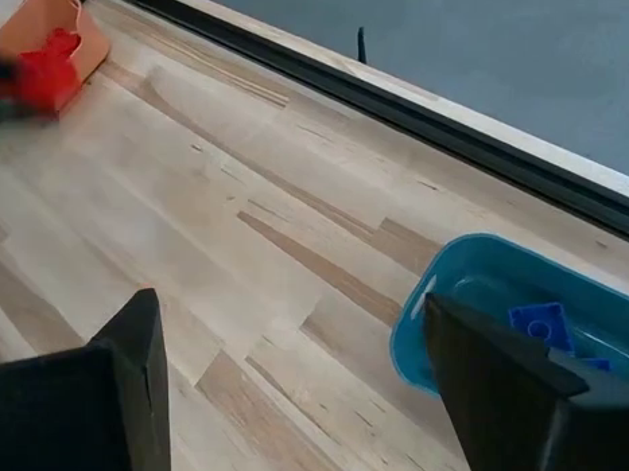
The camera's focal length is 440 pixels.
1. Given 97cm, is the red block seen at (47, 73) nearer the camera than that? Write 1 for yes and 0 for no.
1
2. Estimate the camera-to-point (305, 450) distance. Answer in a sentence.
The camera is separated from point (305, 450) by 31.7cm.
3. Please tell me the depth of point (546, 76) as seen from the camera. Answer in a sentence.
Measured from the camera, point (546, 76) is 124.6cm away.
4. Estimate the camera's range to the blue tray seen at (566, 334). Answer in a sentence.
The blue tray seen at (566, 334) sits 27.0cm from the camera.
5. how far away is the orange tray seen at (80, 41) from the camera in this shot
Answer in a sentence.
The depth of the orange tray seen at (80, 41) is 50.9cm.
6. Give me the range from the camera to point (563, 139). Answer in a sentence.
Along the camera's viewing axis, point (563, 139) is 117.3cm out.
